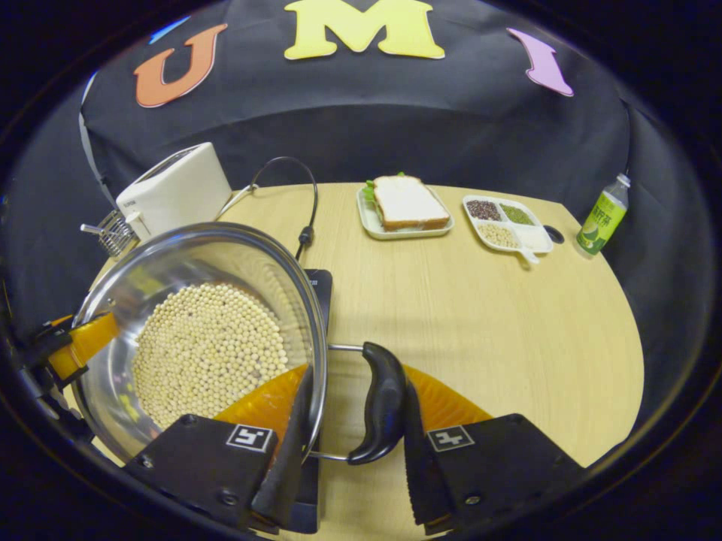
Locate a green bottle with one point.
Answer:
(601, 217)

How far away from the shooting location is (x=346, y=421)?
0.194 metres

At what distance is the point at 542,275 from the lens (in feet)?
1.034

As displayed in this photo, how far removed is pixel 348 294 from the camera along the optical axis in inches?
12.05

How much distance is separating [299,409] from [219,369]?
131mm

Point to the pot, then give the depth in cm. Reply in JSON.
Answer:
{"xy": [197, 258], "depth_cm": 20.7}

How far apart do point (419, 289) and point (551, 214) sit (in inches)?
17.46

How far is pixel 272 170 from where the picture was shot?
0.516m

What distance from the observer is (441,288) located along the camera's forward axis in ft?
1.015

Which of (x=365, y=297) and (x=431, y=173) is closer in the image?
(x=365, y=297)

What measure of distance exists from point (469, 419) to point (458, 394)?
0.074ft

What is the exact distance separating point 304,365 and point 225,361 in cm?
9.7

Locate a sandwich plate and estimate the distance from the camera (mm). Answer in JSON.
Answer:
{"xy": [404, 205], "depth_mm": 367}

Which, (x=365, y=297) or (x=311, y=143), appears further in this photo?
(x=311, y=143)

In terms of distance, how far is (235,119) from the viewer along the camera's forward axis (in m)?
0.412

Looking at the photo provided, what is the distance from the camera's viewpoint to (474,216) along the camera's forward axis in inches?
15.41

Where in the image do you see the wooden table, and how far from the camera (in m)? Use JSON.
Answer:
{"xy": [506, 323], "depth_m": 0.267}

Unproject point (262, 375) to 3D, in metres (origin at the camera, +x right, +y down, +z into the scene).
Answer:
(-0.080, 0.097, 0.169)

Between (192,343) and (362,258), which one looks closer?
(192,343)

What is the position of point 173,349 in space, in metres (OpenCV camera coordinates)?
(-0.186, 0.089, 0.176)

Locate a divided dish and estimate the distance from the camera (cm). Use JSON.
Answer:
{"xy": [506, 221], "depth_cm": 38.1}

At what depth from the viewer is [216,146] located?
45.9cm
